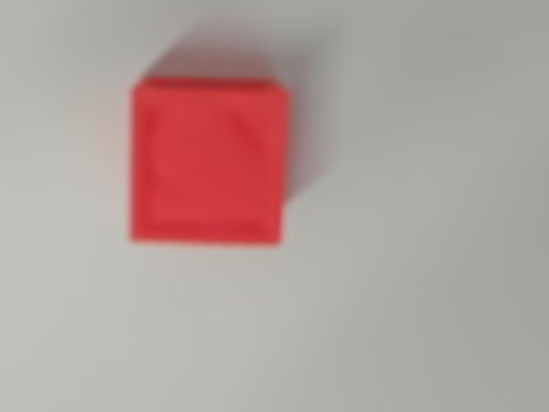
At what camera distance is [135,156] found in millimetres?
355

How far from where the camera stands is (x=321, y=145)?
1.347 feet

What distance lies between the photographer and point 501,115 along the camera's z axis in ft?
1.354

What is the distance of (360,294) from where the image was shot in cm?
42.5

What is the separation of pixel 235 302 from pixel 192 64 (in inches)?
3.83

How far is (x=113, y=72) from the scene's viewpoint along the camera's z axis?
39.9cm

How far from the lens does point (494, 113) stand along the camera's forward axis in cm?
41.2

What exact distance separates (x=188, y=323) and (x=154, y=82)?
0.099 meters

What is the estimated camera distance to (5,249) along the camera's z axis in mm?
411

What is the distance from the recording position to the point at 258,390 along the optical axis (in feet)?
1.415

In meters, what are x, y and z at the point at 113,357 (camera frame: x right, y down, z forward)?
(-0.067, 0.063, 0.424)

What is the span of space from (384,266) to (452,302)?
3.2 centimetres

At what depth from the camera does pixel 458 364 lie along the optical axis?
17.11 inches

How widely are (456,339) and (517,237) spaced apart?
0.159ft

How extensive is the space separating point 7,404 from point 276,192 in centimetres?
15.8

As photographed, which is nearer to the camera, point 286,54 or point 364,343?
point 286,54

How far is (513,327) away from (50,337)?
7.54 inches

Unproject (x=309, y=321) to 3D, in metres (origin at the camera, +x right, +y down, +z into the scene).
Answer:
(0.014, 0.048, 0.426)

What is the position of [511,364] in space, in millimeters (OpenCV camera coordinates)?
(99, 66, 436)
